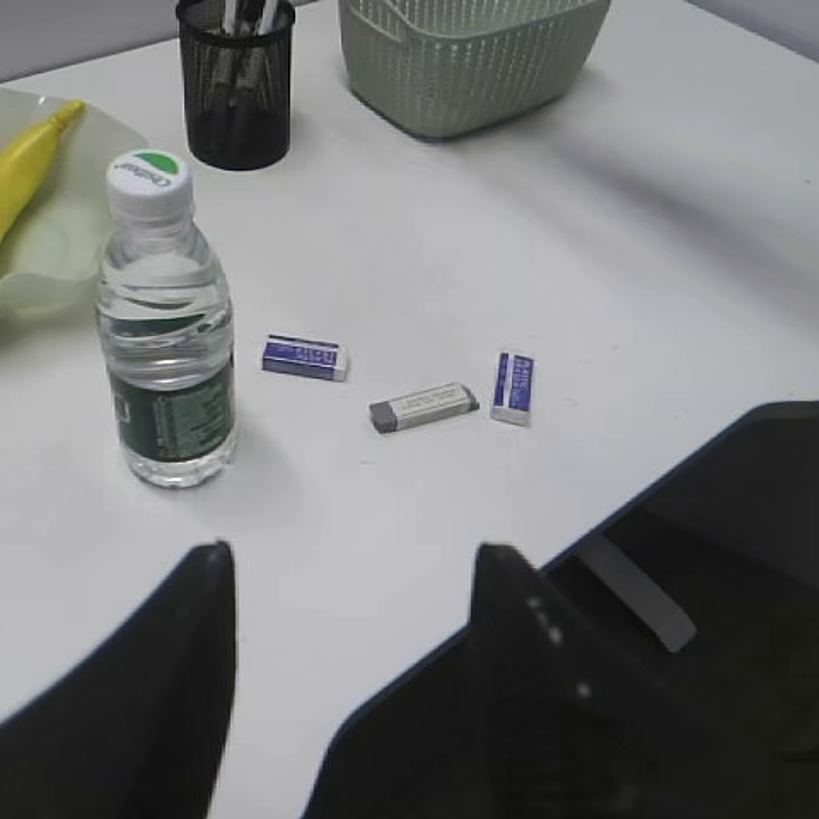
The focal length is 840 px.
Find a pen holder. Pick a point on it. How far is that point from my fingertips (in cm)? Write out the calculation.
Where the fingertips would meet: at (352, 623), depth ≈ 12.0 cm
Pen holder: at (236, 75), depth ≈ 57.3 cm
Forward = object depth - fingertip depth = 57.3 - 12.0 = 45.3 cm
Right of the fingertips ≈ -6.9 cm
Down from the fingertips ≈ -23.9 cm
Distance = sqrt(forward^2 + right^2 + down^2) = sqrt(45.3^2 + (-6.9)^2 + (-23.9)^2) = 51.7 cm
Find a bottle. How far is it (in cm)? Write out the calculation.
Location: (164, 297)
Opposite edges: (98, 320), (231, 317)
Size in the image = sqrt((231 - 98)^2 + (320 - 317)^2) = 133 px
Real size ≈ 5.6 cm
Distance = focal length * real size / size in the image = 840 * 5.6 / 133 = 35.4 cm
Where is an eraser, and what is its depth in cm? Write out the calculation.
Location: (453, 400)
Opposite edges: (373, 420), (472, 394)
Size in the image = sqrt((472 - 373)^2 + (420 - 394)^2) = 102 px
Real size ≈ 5.9 cm
Distance = focal length * real size / size in the image = 840 * 5.9 / 102 = 48.6 cm
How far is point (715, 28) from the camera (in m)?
0.846
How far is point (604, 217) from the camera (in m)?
0.612
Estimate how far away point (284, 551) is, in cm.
40.4
